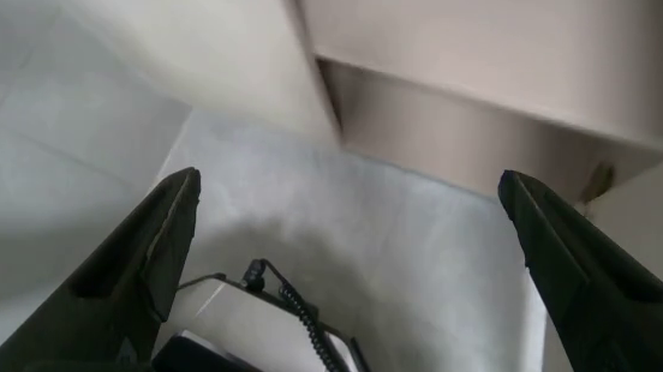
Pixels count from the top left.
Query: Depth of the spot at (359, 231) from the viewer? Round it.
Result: 32 inches
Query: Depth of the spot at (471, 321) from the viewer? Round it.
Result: 29 inches
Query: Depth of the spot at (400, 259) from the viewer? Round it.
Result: 31 inches
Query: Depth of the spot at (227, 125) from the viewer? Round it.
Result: 37 inches
